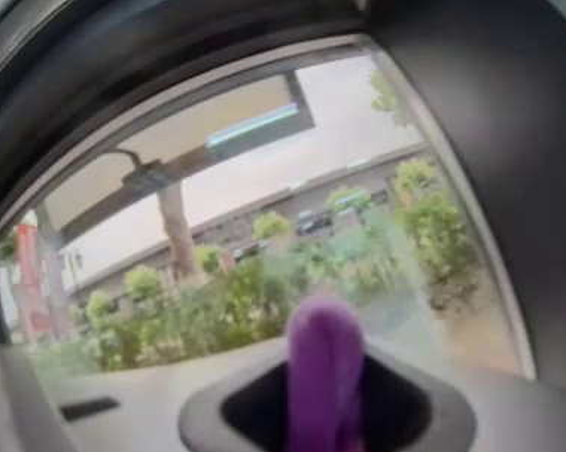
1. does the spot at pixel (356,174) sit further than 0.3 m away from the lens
no
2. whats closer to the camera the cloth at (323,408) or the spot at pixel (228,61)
the cloth at (323,408)
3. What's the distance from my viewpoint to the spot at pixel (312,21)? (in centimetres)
15.2 cm
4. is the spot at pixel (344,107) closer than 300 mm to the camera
yes
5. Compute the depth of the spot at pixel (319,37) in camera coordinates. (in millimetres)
166 mm
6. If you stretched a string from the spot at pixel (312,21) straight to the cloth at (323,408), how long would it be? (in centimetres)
25.9 cm
